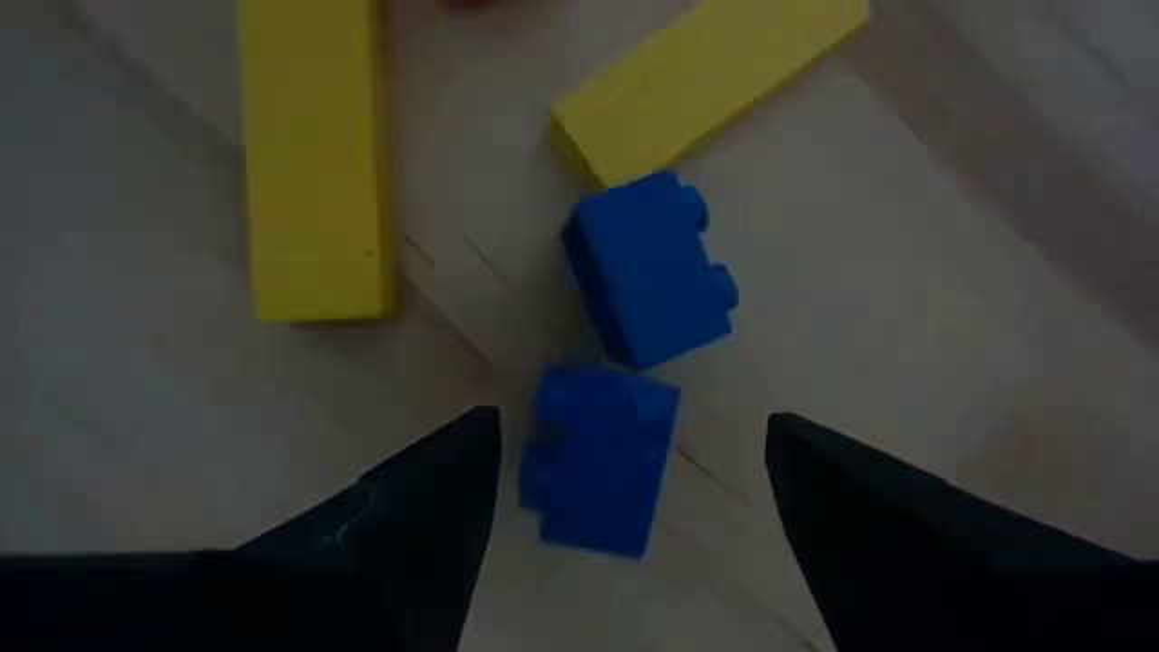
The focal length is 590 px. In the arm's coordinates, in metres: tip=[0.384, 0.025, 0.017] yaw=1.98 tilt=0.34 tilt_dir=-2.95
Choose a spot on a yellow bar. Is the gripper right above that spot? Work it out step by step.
Yellow bar: pixel (312, 55)
Spot straight below the gripper: (643, 428)
Error right in the picture ≈ -0.064 m
Error up in the picture ≈ 0.071 m
Picture right, in the arm's axes = (cos(yaw), sin(yaw)) = (cos(1.98), sin(1.98)) = (-0.398, 0.917)
Picture up, in the arm's axes = (-sin(yaw), cos(yaw)) = (-0.917, -0.398)
Move = error right * picture right + error up * picture up = -0.064 * (-0.398, 0.917) + 0.071 * (-0.917, -0.398) = (-0.040, -0.087) m
Goal = tip + move = (0.384, 0.025) + (-0.040, -0.087) = (0.344, -0.062) m
Length of the move = sqrt((-0.040)^2 + (-0.087)^2) = 0.096 m
Lined up (within 0.02 m)? 0.096 >= 0.02, so no
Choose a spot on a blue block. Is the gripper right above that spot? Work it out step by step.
Blue block: pixel (661, 297)
Spot straight below the gripper: (643, 428)
Error right in the picture ≈ 0.003 m
Error up in the picture ≈ 0.024 m
Picture right, in the arm's axes = (cos(yaw), sin(yaw)) = (cos(1.98), sin(1.98)) = (-0.398, 0.917)
Picture up, in the arm's axes = (-sin(yaw), cos(yaw)) = (-0.917, -0.398)
Move = error right * picture right + error up * picture up = 0.003 * (-0.398, 0.917) + 0.024 * (-0.917, -0.398) = (-0.023, -0.007) m
Goal = tip + move = (0.384, 0.025) + (-0.023, -0.007) = (0.361, 0.018) m
Length of the move = sqrt((-0.023)^2 + (-0.007)^2) = 0.024 m
Lined up (within 0.02 m)? 0.024 >= 0.02, so no
